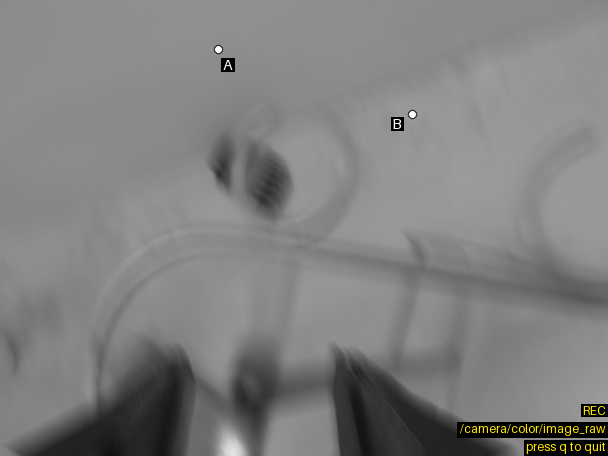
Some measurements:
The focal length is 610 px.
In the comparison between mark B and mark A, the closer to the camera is mark A.
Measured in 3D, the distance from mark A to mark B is 0.171 m.
